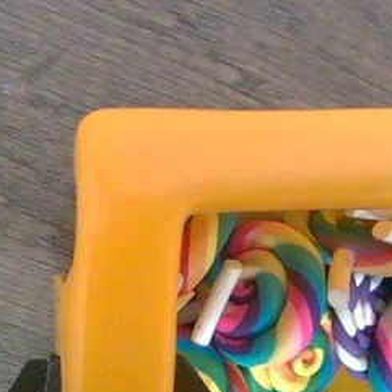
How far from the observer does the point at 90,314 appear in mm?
64

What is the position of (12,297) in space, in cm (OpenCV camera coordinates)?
(-3.9, 2.1, 13.3)

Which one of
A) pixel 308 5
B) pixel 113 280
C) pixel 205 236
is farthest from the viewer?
pixel 308 5

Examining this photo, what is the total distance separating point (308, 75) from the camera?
14.7 centimetres

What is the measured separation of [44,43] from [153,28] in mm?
24

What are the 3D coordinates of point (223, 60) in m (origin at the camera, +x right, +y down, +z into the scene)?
(0.006, -0.030, 0.142)

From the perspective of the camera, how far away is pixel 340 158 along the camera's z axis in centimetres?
6.7

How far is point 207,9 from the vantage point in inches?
5.56

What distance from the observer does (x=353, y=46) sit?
15.0 cm

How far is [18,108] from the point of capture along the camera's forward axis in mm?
132

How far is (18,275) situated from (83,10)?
5.9cm

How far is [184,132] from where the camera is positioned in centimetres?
6.4

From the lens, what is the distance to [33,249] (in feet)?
0.438

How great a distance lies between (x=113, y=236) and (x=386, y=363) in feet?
0.284

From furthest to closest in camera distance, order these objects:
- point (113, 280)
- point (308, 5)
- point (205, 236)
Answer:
point (308, 5)
point (205, 236)
point (113, 280)

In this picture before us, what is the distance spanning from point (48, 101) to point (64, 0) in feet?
0.073

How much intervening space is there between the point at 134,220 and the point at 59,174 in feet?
0.247

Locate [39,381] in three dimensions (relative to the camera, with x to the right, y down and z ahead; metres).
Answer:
(-0.020, 0.023, 0.080)

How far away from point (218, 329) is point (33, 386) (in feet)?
0.171

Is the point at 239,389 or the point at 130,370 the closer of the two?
the point at 130,370

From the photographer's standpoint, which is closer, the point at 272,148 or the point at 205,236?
the point at 272,148

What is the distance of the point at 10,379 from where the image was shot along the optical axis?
0.437 feet

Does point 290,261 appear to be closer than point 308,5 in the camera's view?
Yes
